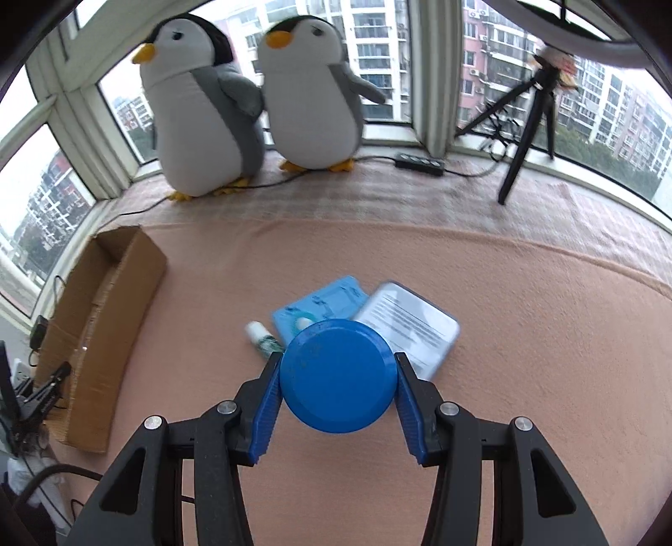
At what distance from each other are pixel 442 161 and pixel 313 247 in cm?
21.5

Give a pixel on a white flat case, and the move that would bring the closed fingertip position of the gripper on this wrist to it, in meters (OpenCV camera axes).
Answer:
[410, 324], offset (0.049, -0.014, 0.045)

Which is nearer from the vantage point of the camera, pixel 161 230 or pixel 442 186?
pixel 442 186

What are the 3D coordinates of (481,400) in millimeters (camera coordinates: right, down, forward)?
(108, 82, 160)

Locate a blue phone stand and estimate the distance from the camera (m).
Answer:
[325,300], 0.214 m

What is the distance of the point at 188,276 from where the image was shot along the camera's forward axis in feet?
0.854

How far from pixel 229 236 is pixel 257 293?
0.098 meters

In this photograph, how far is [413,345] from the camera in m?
0.167

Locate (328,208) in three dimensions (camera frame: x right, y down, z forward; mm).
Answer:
(-10, -95, 285)

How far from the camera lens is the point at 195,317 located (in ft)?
0.756

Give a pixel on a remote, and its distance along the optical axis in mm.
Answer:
[420,161], 301 mm

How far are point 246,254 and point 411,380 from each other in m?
0.224

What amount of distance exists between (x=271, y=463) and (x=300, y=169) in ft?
1.130

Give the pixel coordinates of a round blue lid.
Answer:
(337,376)

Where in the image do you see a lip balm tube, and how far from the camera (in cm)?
[264,340], 19.4 cm

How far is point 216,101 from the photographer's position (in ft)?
0.757

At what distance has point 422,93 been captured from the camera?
0.257 metres

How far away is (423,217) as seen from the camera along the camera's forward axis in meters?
0.260

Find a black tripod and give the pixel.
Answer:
(535, 117)

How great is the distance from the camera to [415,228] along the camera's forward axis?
25.0cm

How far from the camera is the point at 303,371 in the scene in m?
0.099

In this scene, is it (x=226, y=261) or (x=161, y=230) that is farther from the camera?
(x=161, y=230)

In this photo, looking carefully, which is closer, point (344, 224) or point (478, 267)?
point (478, 267)
